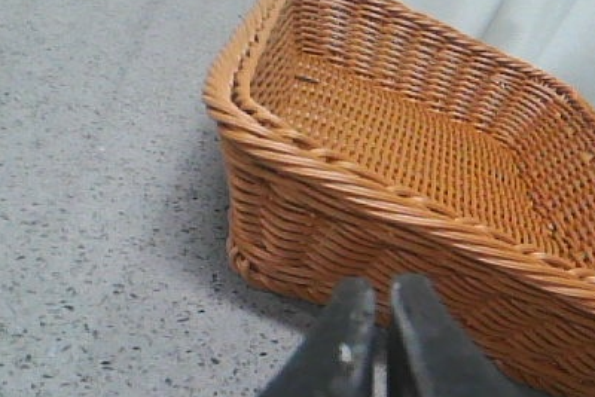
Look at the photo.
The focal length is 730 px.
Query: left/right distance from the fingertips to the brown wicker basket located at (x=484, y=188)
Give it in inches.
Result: 2.7 inches to the right
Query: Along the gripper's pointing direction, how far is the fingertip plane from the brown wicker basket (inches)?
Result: 12.4 inches
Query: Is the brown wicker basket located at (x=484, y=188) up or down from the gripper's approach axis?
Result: down
